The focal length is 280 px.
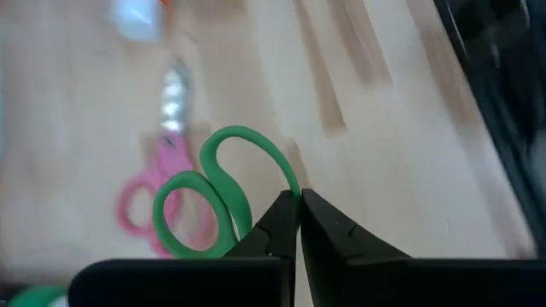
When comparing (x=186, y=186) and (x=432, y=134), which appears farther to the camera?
(x=432, y=134)

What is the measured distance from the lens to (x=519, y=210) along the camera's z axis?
0.18m

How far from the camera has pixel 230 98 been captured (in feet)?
0.62

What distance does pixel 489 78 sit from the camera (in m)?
0.19

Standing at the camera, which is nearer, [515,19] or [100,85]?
[515,19]

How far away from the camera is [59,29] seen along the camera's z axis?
0.632ft

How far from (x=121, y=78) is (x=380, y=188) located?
0.19 meters

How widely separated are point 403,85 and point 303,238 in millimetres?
153

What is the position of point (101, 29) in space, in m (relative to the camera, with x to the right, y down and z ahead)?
(-0.123, -0.090, 0.194)

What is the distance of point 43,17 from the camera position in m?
0.19

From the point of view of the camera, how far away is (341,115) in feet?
0.62

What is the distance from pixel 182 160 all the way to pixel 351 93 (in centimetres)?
12.3

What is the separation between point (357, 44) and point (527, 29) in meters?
0.10

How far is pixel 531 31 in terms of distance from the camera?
0.16 meters

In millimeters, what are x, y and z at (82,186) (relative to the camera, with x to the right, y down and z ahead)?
(-121, 19, 172)

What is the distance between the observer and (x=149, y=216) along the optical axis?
169 mm

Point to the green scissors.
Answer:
(223,191)
